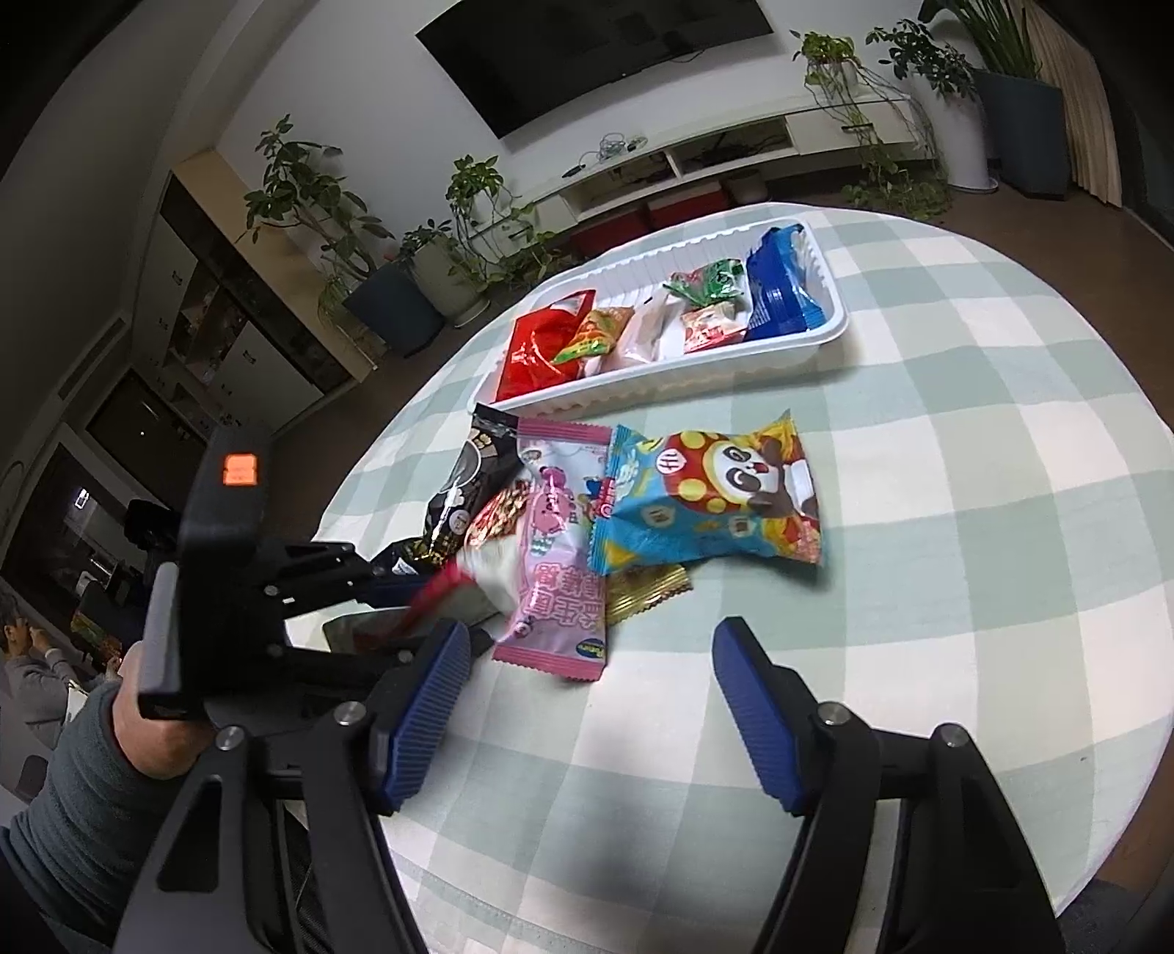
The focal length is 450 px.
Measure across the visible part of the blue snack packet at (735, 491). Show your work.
Actual span ≈ 8.3 cm
Edge pixels: (599, 499), (813, 487)
Span in pixels = √((813 - 599)² + (499 - 487)²) = 214 px
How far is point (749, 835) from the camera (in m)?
0.110
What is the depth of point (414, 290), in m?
2.018
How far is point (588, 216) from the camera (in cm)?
161.2
